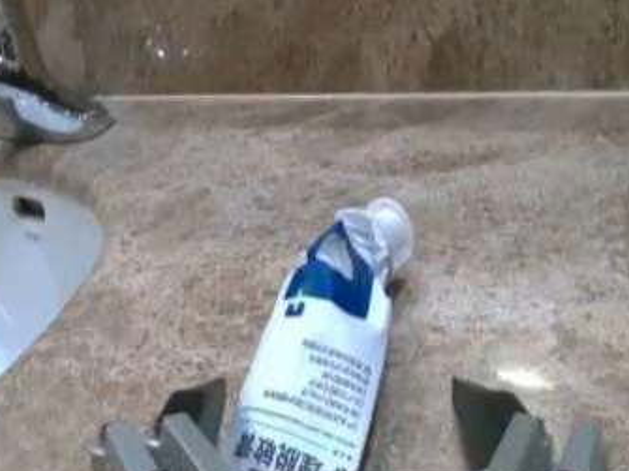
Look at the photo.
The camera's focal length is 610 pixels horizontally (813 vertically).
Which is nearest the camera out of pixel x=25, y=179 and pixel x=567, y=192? pixel x=567, y=192
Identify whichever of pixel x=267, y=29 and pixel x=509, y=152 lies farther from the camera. pixel x=267, y=29
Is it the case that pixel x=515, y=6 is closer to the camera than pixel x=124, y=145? yes
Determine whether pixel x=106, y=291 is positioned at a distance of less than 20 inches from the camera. yes
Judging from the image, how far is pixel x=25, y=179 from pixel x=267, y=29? 9.0 inches
